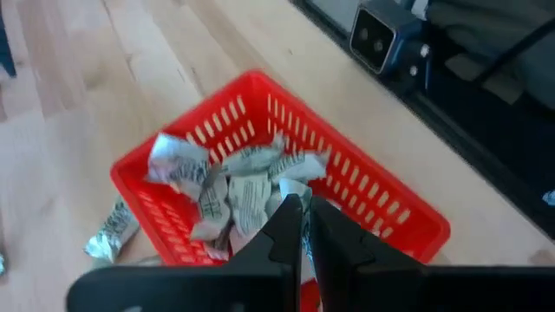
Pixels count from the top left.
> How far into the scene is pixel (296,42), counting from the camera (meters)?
0.281m.
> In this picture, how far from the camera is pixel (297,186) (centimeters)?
17.1cm.
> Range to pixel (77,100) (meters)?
0.265m.
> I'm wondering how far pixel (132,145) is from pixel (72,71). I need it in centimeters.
12.7cm.
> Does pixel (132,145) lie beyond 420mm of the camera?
No.
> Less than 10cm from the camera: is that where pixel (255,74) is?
No.
